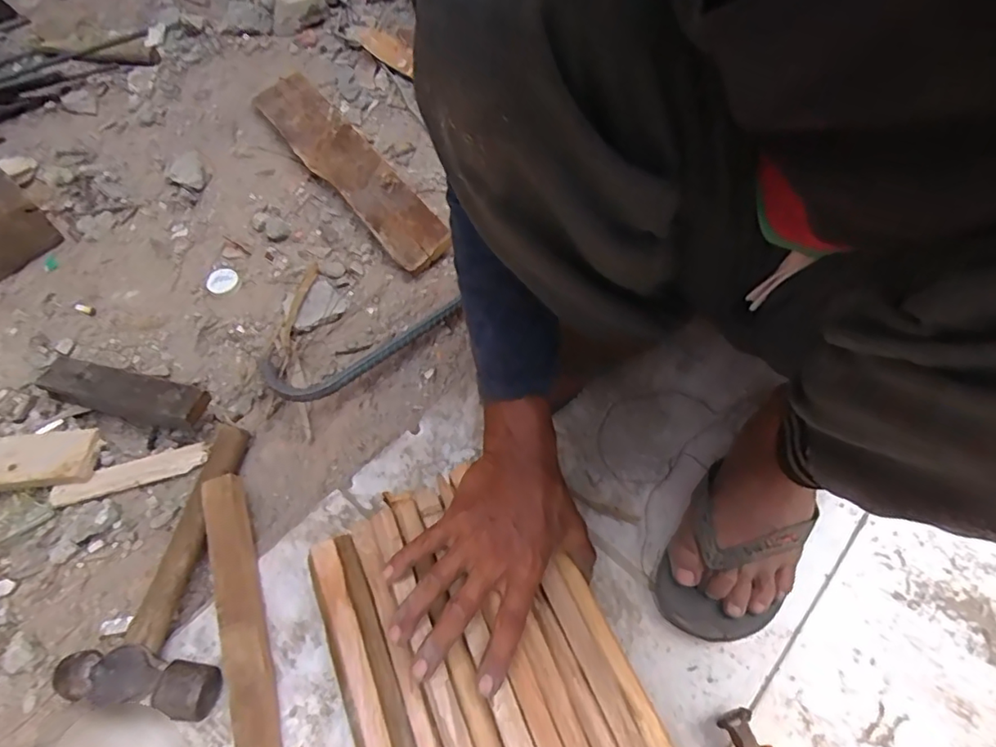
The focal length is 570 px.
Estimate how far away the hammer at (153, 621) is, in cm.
50.5
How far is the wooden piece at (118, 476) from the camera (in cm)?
58.1
